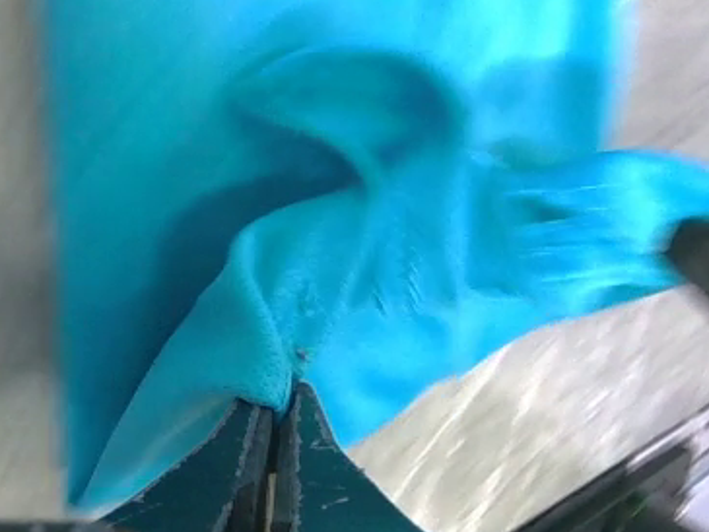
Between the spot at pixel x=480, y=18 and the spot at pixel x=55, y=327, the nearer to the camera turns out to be the spot at pixel x=55, y=327.
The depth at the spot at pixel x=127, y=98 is 17.4 centimeters.
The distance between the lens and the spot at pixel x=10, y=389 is 17.5 centimeters.
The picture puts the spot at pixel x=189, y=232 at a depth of 19.5 centimeters.
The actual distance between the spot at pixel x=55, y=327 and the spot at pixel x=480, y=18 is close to 15.9 centimeters.
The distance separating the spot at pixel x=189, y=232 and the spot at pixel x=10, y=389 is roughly 5.8 centimeters.
